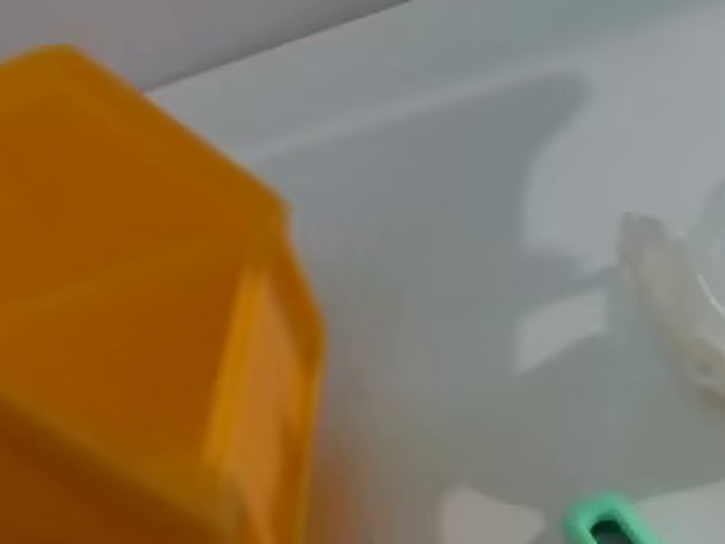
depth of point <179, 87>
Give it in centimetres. 74cm
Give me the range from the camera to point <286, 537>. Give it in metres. 0.34m
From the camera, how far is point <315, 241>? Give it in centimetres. 55cm
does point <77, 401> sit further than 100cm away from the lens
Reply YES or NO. NO
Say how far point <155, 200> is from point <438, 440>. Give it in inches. 4in
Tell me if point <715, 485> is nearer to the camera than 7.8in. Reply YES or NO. NO
